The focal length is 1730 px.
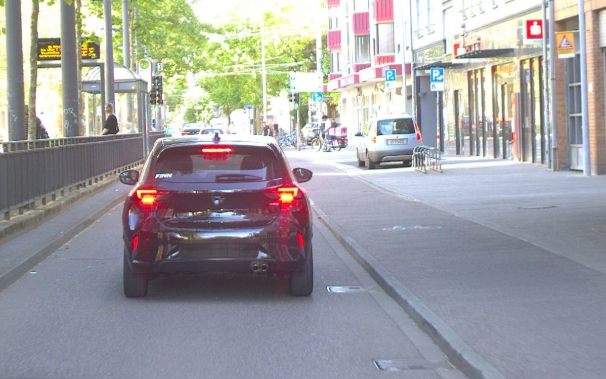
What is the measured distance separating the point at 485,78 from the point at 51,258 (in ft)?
140

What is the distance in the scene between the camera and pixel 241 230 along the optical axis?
569 inches

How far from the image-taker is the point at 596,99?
146 feet

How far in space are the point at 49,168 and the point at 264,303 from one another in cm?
957

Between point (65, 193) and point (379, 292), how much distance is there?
1090cm

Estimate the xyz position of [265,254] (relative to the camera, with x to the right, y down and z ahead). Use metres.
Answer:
(-0.31, 0.54, 14.47)

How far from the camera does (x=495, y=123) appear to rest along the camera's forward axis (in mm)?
59095

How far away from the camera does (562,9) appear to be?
46.4m

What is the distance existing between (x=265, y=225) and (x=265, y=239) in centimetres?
12

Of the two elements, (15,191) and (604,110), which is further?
(604,110)

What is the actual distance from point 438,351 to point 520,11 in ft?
136

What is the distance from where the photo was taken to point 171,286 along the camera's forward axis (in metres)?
15.0

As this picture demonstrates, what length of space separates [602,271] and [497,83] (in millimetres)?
41323

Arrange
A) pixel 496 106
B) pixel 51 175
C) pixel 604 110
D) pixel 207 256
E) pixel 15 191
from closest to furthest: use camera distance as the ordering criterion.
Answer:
pixel 207 256 < pixel 15 191 < pixel 51 175 < pixel 604 110 < pixel 496 106

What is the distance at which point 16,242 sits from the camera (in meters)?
19.5

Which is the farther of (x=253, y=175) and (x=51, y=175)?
(x=51, y=175)

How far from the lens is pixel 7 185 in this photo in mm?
20182

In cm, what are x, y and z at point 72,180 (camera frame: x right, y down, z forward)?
(-367, -14, 2753)

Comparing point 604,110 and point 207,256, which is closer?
point 207,256

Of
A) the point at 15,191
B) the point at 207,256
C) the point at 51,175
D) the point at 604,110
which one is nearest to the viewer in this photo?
the point at 207,256

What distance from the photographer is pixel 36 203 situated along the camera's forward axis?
22892mm

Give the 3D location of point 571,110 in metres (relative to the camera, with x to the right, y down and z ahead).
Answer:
(7.05, -2.06, 45.69)

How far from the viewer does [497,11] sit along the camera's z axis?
57.2 metres
